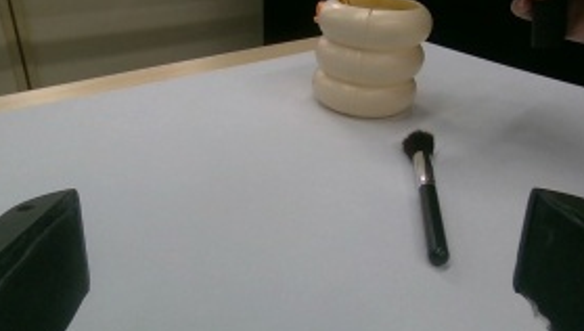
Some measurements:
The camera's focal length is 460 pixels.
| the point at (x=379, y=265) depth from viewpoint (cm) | 26.6 |
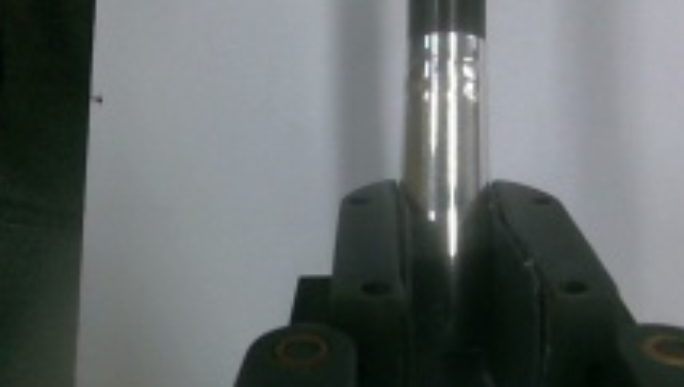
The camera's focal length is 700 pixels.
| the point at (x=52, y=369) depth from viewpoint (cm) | 25.1 |
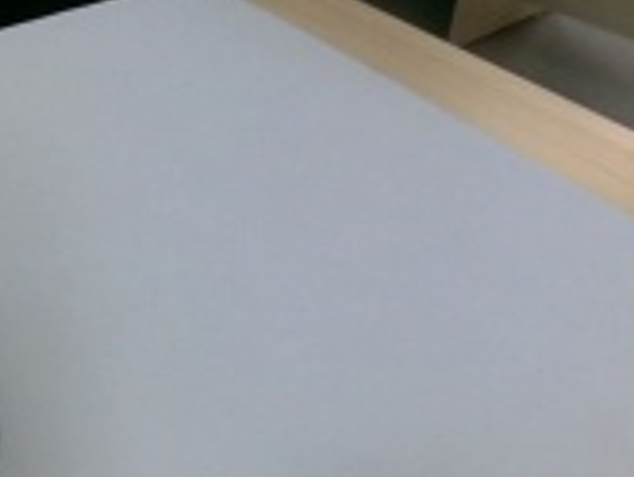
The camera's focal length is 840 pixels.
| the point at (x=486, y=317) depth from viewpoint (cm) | 32.3 |
